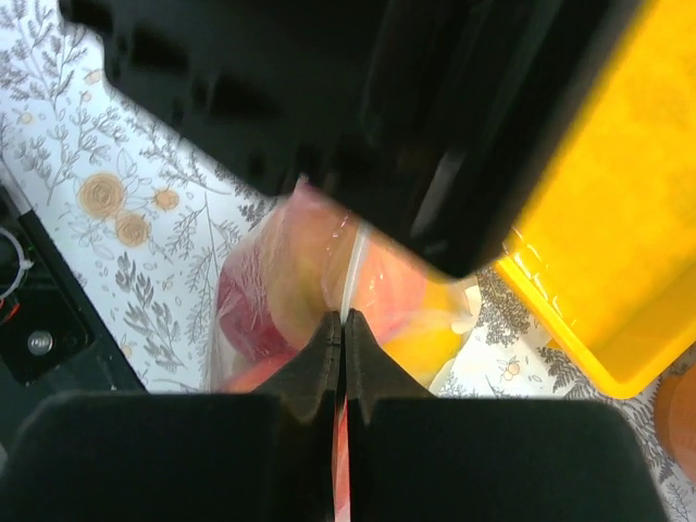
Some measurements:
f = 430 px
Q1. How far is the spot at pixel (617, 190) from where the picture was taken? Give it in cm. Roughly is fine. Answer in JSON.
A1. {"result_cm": 38}

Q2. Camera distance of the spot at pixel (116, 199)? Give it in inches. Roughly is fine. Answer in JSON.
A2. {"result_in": 14}

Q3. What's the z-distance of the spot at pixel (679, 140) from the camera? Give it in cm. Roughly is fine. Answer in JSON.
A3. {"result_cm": 38}

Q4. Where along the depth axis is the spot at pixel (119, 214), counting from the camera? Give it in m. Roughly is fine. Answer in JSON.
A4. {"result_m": 0.37}

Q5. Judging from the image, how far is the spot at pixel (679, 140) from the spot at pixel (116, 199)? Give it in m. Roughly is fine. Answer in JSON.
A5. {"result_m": 0.50}

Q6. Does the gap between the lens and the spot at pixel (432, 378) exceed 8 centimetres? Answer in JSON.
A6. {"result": true}

